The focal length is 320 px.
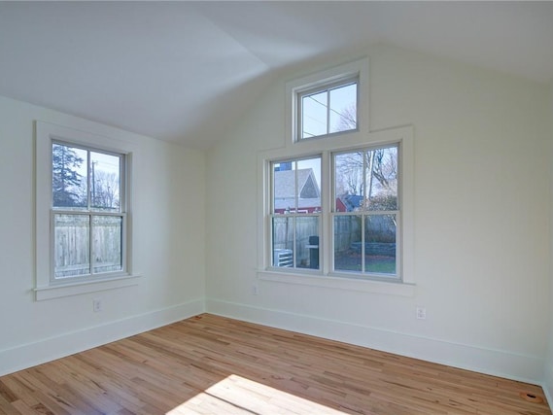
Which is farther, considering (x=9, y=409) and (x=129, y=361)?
(x=129, y=361)

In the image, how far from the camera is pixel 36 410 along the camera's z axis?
85.3 inches

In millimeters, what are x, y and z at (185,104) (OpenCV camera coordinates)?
(-1038, -1171, 3628)

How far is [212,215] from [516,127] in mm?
3540

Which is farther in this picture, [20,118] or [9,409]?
[20,118]

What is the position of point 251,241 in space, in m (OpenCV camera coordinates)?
(-0.33, 0.44, 4.12)

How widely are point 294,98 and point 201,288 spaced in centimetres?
287

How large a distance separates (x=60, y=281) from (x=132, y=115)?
1.83 m

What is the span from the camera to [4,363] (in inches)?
105

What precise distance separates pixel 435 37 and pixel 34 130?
140 inches

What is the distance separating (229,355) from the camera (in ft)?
10.0

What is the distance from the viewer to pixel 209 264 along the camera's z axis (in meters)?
4.55

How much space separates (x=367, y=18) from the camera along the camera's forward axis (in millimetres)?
2629

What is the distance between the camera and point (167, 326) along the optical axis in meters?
3.95

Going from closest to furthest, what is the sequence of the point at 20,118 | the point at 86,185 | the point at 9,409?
the point at 9,409 < the point at 20,118 < the point at 86,185

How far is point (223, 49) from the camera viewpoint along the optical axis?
308cm

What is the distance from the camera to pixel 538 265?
248 centimetres

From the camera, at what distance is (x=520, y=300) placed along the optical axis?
2.54 metres

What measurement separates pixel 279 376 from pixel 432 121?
2.61 m

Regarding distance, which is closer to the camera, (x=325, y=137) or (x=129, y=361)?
(x=129, y=361)

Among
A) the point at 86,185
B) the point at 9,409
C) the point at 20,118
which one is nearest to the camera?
the point at 9,409

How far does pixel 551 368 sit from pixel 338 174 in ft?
7.75

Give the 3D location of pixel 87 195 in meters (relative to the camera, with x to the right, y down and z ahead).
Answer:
(-1.97, -0.12, 3.35)
